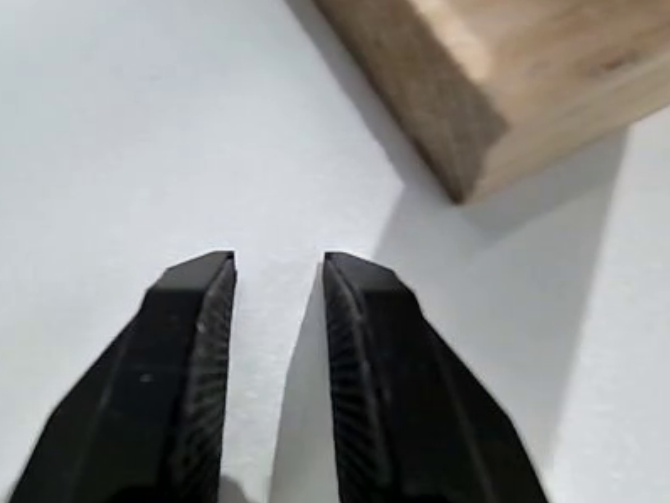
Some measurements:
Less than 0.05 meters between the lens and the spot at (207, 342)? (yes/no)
No.
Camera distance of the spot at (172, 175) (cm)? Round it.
Approx. 11 centimeters.
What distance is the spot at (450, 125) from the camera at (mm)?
Approx. 105 millimeters.
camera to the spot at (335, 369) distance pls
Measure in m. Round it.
Approx. 0.08 meters.
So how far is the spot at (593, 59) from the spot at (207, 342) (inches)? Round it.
Approx. 3 inches.
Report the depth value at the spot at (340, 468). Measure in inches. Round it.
Approx. 3 inches.
